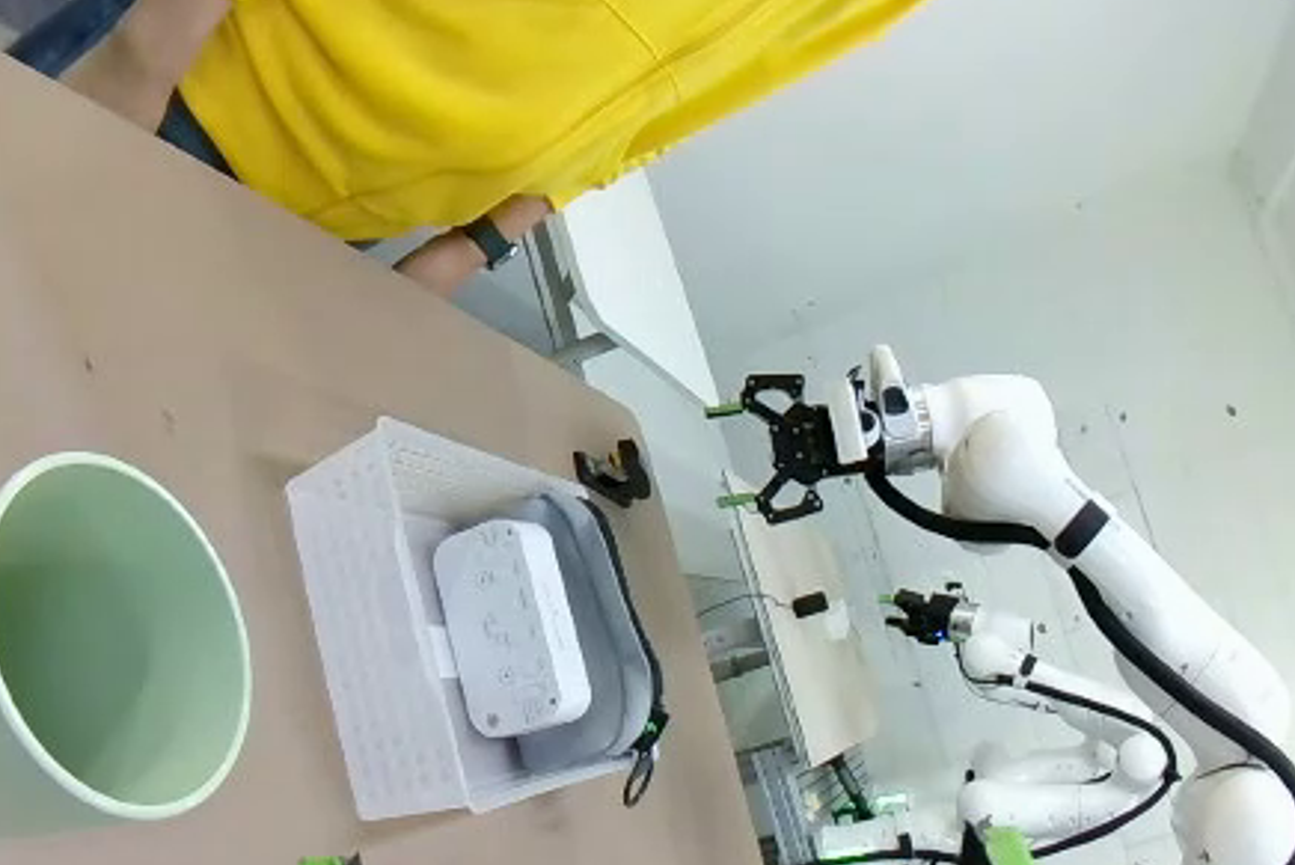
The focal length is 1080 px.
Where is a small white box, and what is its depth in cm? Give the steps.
Location: (500, 575)
Opposite edges: (485, 525), (536, 730)
Size in pixels = √((536 − 485)² + (730 − 525)²) = 211 px
Physical size ≈ 13.6 cm
Depth = focal length × physical size ÷ size in pixels = 1080 × 13.6 ÷ 211 = 69.6 cm
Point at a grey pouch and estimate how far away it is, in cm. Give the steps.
Location: (625, 717)
Opposite edges: (586, 499), (593, 761)
Size in pixels = √((593 − 586)² + (761 − 499)²) = 262 px
Physical size ≈ 17.9 cm
Depth = focal length × physical size ÷ size in pixels = 1080 × 17.9 ÷ 262 = 73.8 cm
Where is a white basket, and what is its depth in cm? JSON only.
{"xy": [375, 506], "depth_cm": 54.9}
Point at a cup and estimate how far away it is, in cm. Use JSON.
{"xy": [43, 679], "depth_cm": 29.2}
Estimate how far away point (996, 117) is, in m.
2.78
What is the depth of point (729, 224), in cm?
310.3
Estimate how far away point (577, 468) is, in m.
1.01
